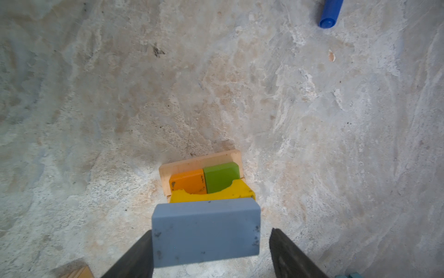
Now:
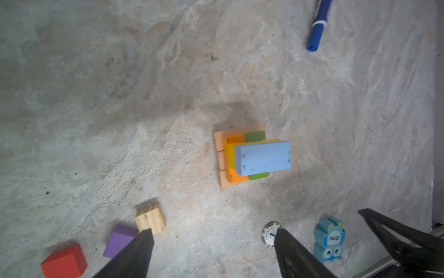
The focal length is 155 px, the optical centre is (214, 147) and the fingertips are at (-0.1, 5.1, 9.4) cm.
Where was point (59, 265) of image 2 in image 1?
out of view
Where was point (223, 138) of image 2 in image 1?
[170, 179]
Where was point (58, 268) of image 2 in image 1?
out of view
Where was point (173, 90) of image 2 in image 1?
[94, 106]
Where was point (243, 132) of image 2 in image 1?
[201, 169]
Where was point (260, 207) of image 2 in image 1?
[242, 265]
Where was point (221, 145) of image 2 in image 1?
[169, 188]
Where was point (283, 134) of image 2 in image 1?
[277, 160]
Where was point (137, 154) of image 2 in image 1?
[48, 202]
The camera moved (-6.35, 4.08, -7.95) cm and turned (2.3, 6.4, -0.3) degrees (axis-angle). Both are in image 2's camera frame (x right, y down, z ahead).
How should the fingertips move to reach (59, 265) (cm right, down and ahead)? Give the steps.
In image 1: out of view, so can't triangulate
Estimated depth ~ 17.2 cm
Right of the camera ~ -17.2 cm
Down from the camera ~ 12.1 cm
From the fingertips = (right, down, depth) - fingertips = (-17.2, 12.1, 17.2) - (-0.1, 5.1, 9.4) = (-17.1, 7.0, 7.8) cm
Would the fingertips close on that exact spot? no
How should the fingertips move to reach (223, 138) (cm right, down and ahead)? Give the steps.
In image 1: (170, 179)
Lens distortion: small
Corrected for the turn = (170, 179) rotated by (-2.3, -6.4, 0.3) degrees = (150, 187)
Shift in x = 150 - 223 = -73 px
Pixels from centre = 150 - 214 = -64 px
Depth = (focal length * move right - pixels from centre * move ahead) / shift = (155 * (-6.35) - (-64) * (-7.95)) / (-73) = (-984.25 - 508.8) / (-73) = -1493.05 / (-73) = 20.5 cm
Right of the camera = (x - centre x) * depth / focal length = (223 - 214) * 20.5 / 155 = 1.2 cm
Down from the camera = (y - centre y) * depth / focal length = (138 - 147) * 20.5 / 155 = -1.2 cm
From the fingertips = (right, down, depth) - fingertips = (1.2, -1.2, 20.5) - (-0.1, 5.1, 9.4) = (1.3, -6.3, 11.1) cm
Would the fingertips close on that exact spot? no
